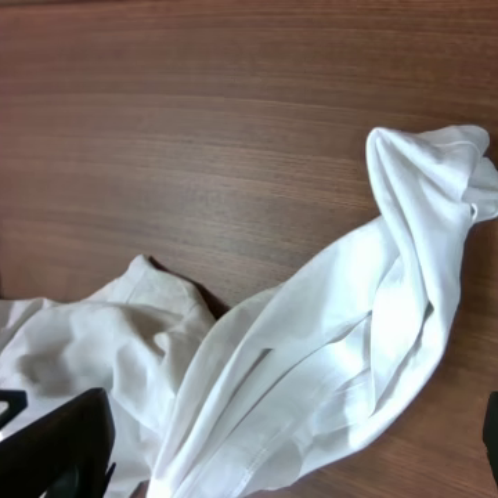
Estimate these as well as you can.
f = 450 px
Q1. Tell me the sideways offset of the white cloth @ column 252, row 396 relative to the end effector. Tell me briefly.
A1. That's 3.9 centimetres to the left.

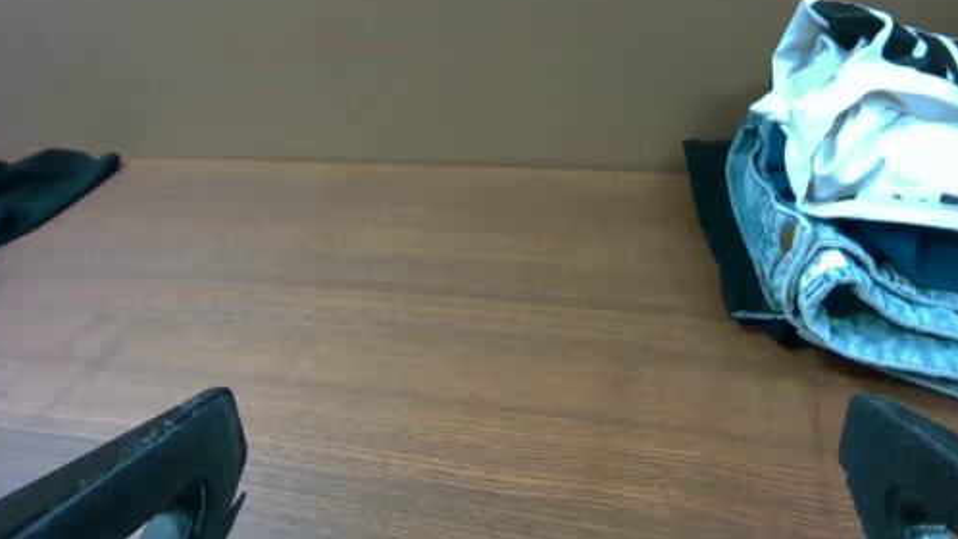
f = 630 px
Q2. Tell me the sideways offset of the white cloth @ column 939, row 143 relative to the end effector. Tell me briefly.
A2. That's 21.3 centimetres to the right.

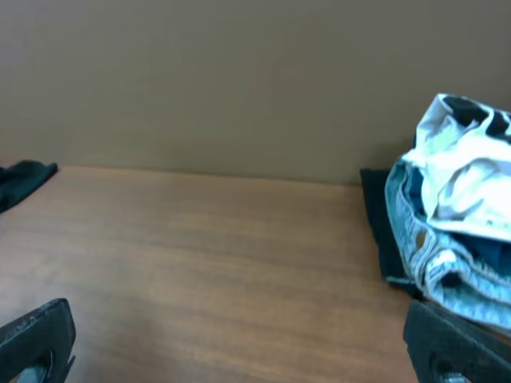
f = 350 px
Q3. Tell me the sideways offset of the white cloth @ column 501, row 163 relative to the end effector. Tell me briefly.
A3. That's 24.4 centimetres to the right.

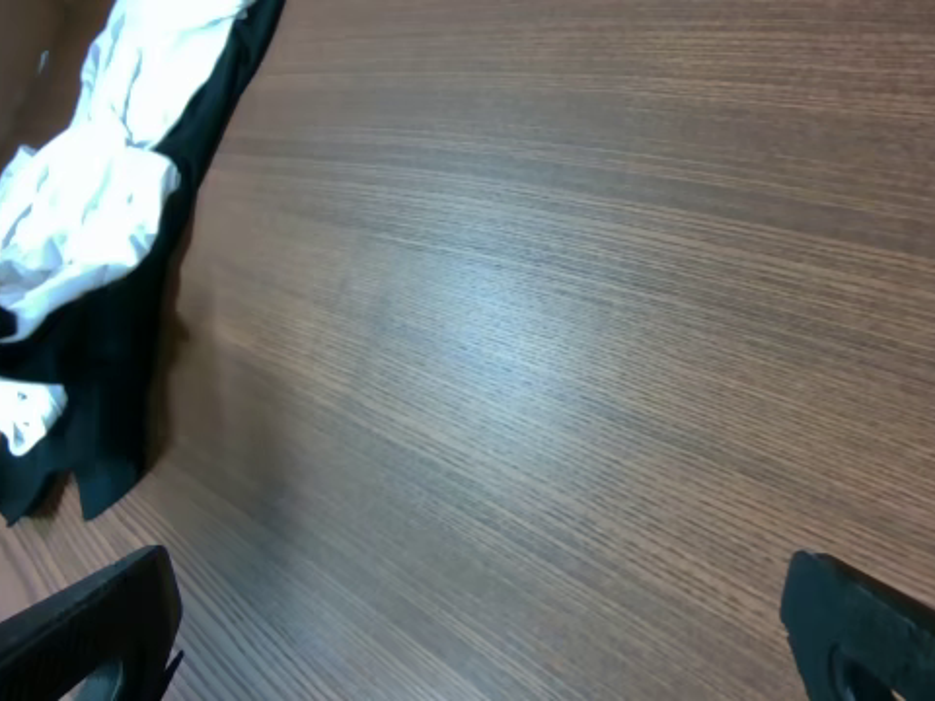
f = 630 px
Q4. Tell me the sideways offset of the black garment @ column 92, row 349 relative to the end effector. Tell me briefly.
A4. That's 27.5 centimetres to the left.

